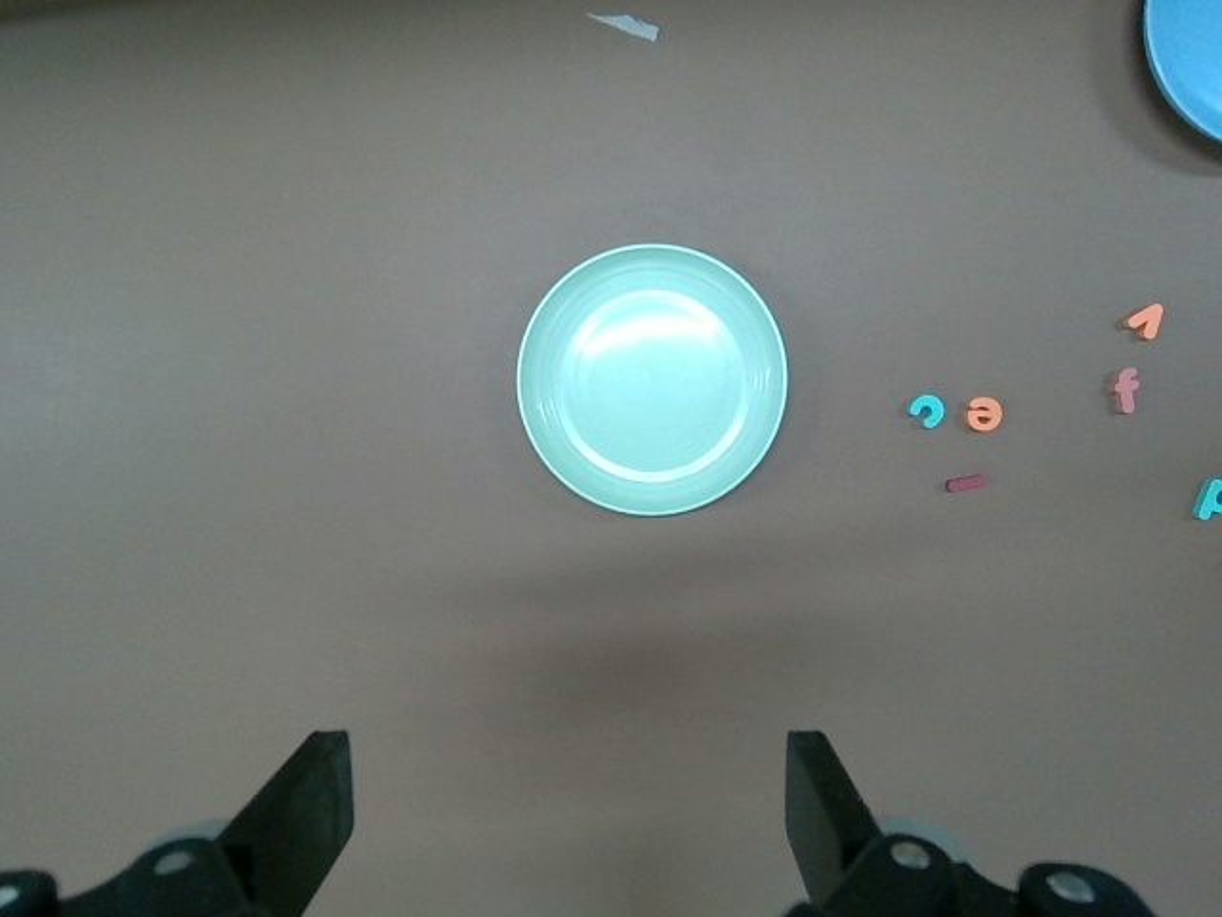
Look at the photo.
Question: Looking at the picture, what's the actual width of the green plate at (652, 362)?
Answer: 196 mm

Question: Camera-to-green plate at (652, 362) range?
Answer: 556 mm

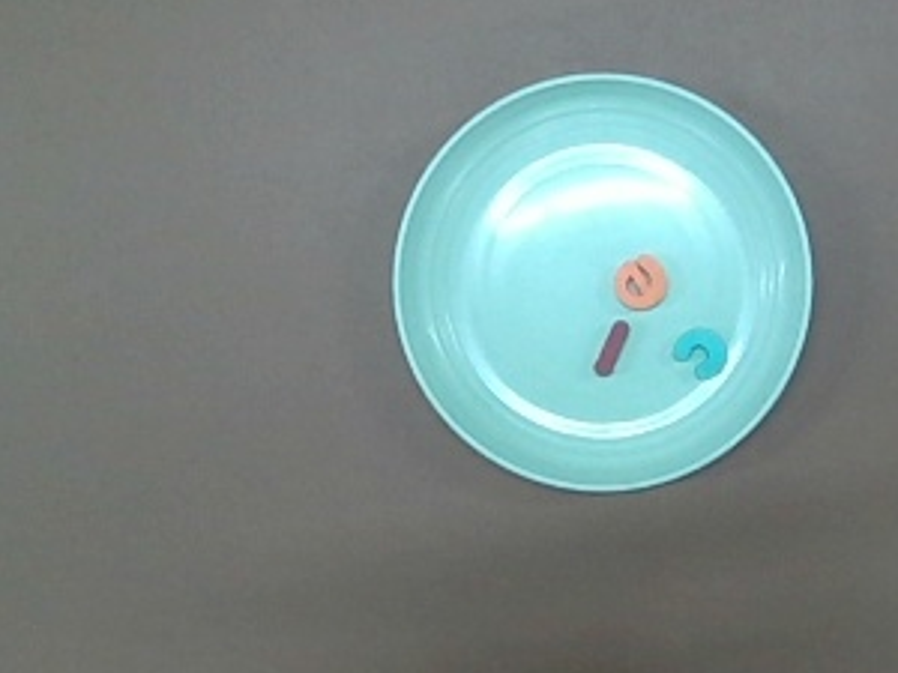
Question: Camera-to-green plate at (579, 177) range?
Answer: 563 mm

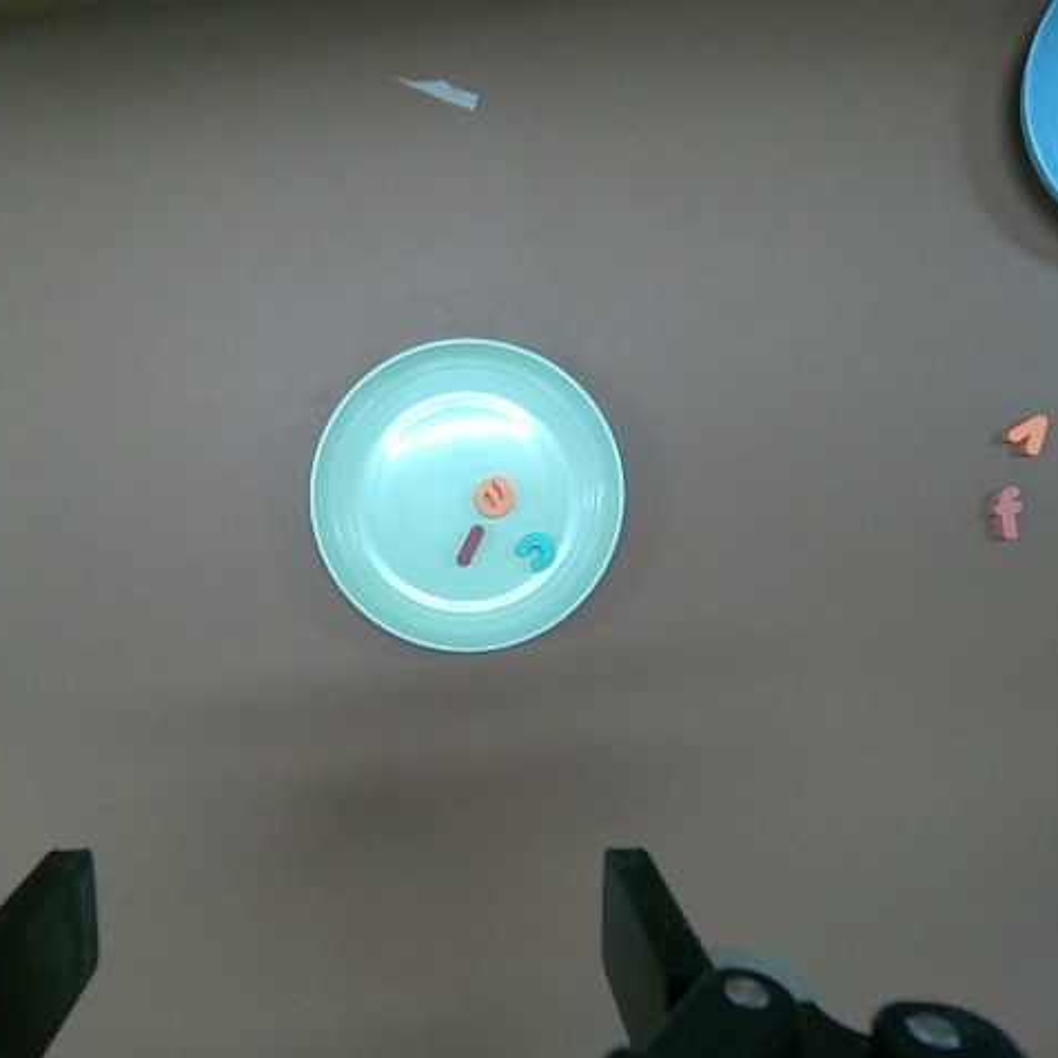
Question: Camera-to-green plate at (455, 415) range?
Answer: 557 mm

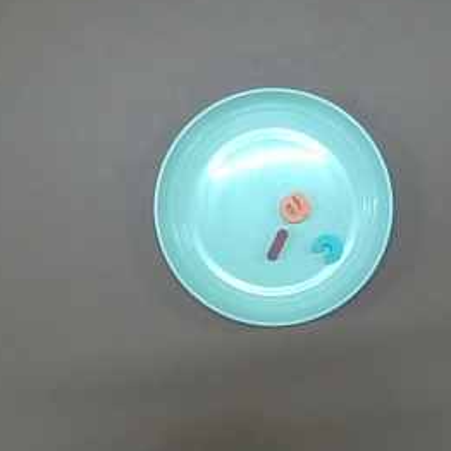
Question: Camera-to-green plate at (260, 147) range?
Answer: 569 mm

